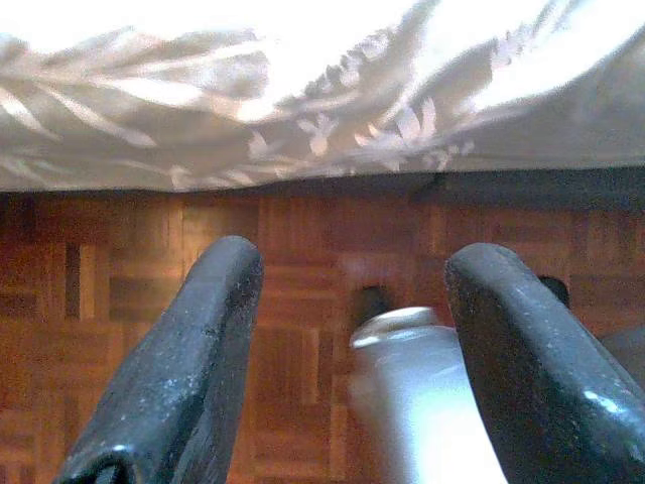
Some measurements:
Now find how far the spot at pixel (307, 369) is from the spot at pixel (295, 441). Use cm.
About 13.1 centimeters.
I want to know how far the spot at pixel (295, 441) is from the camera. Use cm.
About 71.7 centimeters.
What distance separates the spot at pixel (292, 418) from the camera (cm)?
About 71.7 centimeters.
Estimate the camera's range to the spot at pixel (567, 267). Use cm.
About 71.3 centimeters.
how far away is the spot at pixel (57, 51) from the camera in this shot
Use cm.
About 24.4 centimeters.
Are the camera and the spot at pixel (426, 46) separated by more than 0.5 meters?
Nope.
